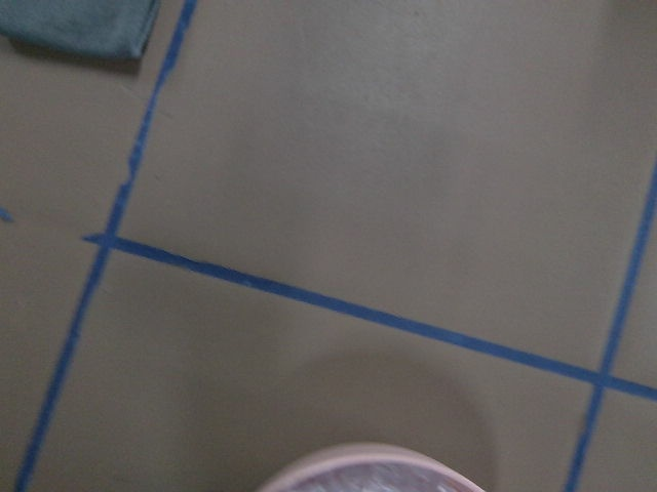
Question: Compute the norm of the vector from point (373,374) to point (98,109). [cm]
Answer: Approx. 29.8 cm

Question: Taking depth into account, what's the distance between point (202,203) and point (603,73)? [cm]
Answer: Approx. 34.0 cm

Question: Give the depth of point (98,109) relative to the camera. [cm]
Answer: Approx. 36.9 cm

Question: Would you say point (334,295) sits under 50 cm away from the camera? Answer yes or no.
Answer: Yes

